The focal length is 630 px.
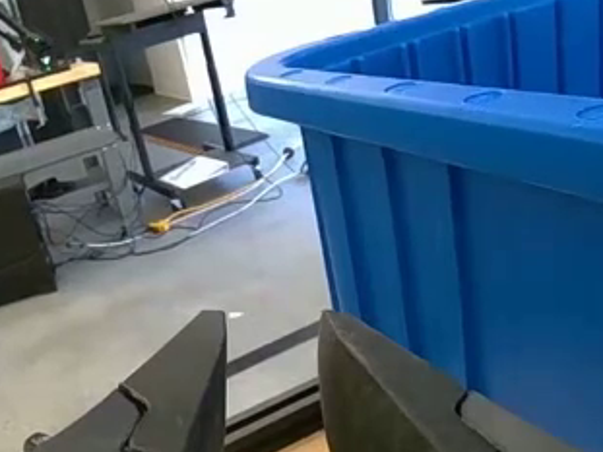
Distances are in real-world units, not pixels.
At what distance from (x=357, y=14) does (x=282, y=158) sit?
8.173 ft

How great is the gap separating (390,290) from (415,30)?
0.13 m

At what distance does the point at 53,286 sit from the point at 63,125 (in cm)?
90.7

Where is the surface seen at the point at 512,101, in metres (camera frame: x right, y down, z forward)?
(0.046, -0.027, 0.145)

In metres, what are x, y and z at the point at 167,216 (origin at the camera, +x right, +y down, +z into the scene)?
(-0.689, -0.049, 3.142)

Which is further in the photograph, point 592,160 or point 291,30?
point 291,30

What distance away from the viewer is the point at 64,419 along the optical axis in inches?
70.76

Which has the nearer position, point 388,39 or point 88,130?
point 388,39

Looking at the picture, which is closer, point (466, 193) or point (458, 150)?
point (458, 150)

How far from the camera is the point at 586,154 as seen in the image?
122 mm

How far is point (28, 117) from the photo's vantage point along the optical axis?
302.1 cm

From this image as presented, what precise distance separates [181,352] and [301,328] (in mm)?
2005

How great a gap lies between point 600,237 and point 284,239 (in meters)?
2.60

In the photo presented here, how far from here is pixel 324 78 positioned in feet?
0.70

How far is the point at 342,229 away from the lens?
0.26 m

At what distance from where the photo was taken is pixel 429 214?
0.20 meters

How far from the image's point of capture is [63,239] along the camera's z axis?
10.007 ft

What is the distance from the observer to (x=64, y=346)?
2.18 meters

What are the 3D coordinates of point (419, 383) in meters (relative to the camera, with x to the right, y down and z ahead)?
(0.014, 0.019, 0.079)

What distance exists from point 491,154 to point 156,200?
11.051 ft

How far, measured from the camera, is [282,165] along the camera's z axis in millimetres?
3605

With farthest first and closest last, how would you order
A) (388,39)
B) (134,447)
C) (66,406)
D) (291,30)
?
1. (291,30)
2. (66,406)
3. (388,39)
4. (134,447)

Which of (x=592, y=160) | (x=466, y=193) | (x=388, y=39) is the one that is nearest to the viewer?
(x=592, y=160)
